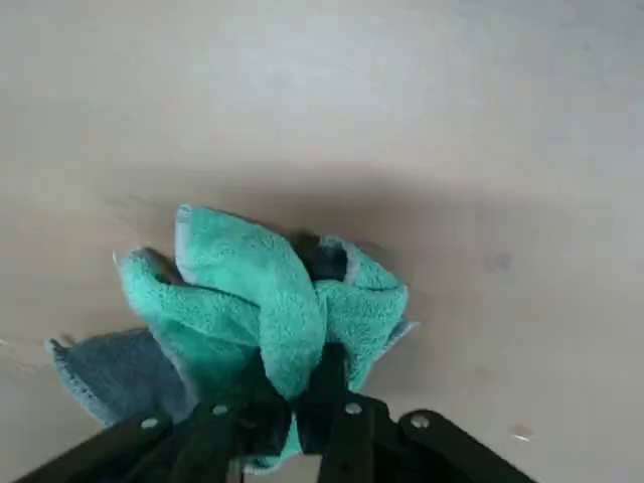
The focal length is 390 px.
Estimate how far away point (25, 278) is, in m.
0.18
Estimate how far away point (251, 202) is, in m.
0.16
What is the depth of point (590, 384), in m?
0.18
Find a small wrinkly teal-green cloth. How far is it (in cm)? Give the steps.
Pixel: (247, 296)
Edges: (123, 285), (387, 345)
Apparent size = √((387 - 123)² + (345 - 285)²) = 271 px
True size ≈ 10.6 cm
Depth = focal length × true size / apparent size = 390 × 10.6 / 271 = 15.3 cm
